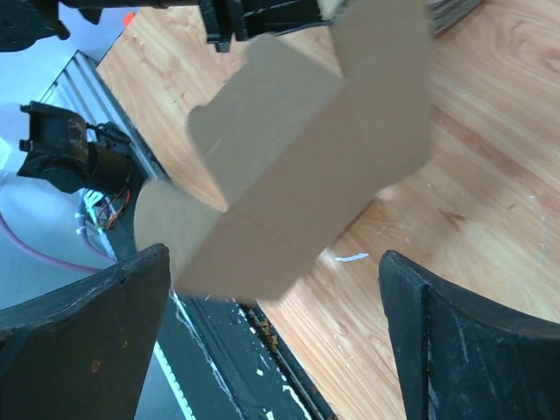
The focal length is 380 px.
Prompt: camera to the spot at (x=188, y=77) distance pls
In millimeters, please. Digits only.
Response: 535

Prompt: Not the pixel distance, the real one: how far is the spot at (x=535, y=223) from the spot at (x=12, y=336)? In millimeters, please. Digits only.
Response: 345

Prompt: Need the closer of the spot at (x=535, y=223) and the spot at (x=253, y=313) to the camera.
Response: spot at (x=535, y=223)

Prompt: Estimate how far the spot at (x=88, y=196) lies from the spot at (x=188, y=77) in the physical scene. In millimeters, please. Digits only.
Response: 240

